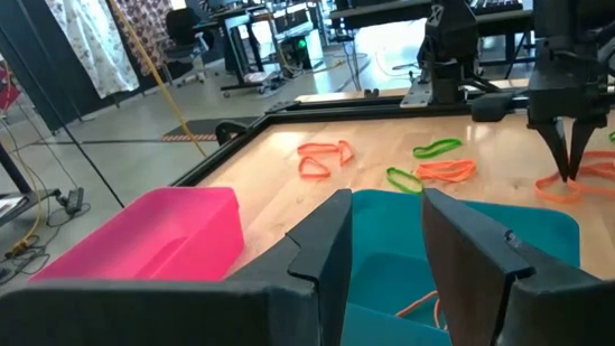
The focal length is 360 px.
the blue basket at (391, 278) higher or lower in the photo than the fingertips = lower
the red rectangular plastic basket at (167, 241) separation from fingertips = 16.1 in
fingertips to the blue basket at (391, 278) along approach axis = 6.6 in
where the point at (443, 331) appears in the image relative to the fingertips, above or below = below
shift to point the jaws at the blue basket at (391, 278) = right: 0.9 in / down: 6.5 in
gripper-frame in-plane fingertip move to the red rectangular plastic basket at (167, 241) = left: 9.2 in / down: 7.8 in
